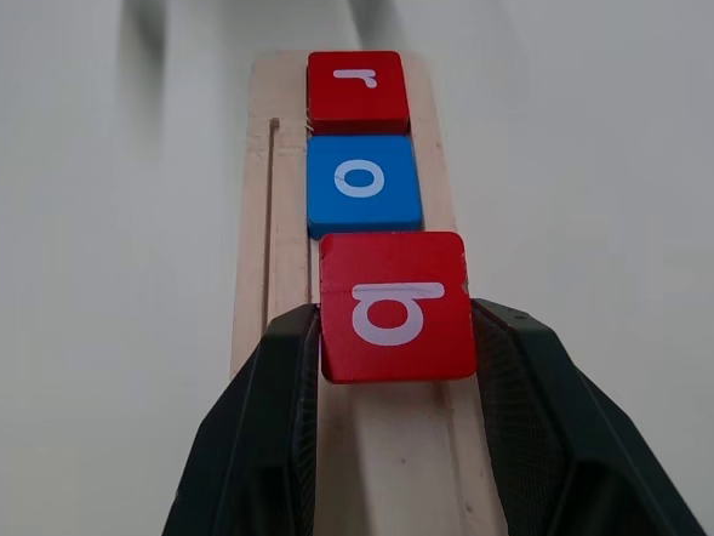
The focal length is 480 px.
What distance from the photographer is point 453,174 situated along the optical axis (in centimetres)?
14.4

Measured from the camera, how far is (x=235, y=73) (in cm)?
15.9

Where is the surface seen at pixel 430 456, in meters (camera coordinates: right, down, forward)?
(0.016, 0.041, 0.104)

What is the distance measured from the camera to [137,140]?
0.478 ft

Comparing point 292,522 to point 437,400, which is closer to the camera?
point 292,522

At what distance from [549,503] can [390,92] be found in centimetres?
11.6

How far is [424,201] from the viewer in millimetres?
131

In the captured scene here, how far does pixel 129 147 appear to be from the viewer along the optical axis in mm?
144

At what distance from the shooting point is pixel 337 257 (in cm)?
9.6

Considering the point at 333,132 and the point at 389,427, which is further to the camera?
the point at 333,132

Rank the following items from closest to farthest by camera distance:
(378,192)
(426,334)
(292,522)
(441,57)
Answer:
(292,522) < (426,334) < (378,192) < (441,57)

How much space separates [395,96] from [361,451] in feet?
0.32

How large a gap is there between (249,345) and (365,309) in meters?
0.04

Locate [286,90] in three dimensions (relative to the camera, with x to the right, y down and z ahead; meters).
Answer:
(-0.022, -0.055, 0.148)

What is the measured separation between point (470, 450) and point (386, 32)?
14.2 cm

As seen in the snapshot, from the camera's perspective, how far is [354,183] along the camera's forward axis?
12.7 centimetres

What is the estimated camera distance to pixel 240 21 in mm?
171

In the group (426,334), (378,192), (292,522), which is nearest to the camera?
(292,522)

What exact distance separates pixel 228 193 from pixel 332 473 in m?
0.08

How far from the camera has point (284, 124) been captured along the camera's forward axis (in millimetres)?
141

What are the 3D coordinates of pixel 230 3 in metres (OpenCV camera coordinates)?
(-0.047, -0.099, 0.176)

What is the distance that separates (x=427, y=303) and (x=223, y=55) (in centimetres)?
12.2

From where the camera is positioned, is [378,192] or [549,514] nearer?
[549,514]
